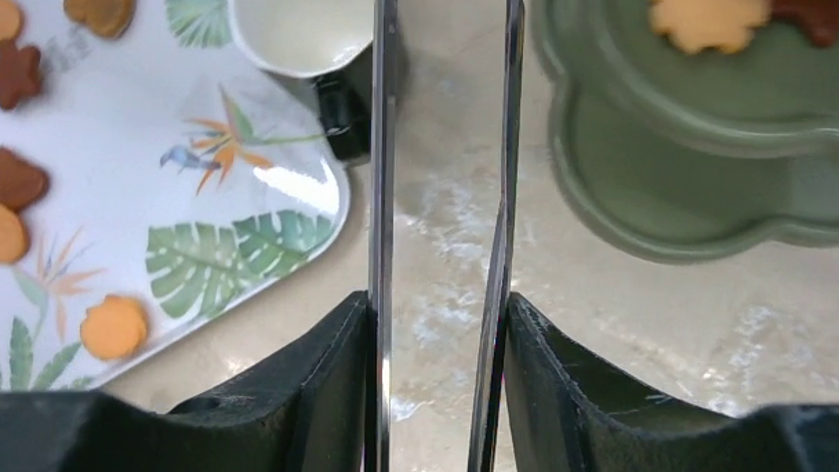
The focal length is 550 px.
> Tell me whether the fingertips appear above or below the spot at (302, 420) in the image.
above
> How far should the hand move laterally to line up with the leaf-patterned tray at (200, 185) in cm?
left by 16.5 cm
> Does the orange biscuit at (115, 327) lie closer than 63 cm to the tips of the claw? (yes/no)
yes
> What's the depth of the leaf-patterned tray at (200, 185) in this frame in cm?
37.1 cm
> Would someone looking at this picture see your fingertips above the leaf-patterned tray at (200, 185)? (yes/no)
no
